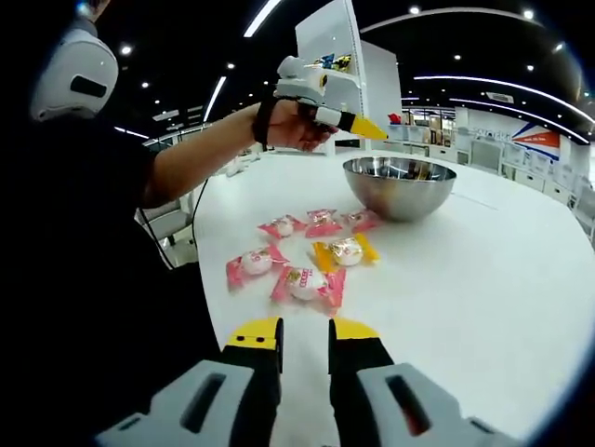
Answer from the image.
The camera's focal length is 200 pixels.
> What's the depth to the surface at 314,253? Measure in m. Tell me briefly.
Roughly 0.254 metres.
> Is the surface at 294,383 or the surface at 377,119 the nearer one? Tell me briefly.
the surface at 294,383
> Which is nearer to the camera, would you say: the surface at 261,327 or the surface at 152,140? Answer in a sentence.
The surface at 261,327 is closer to the camera.
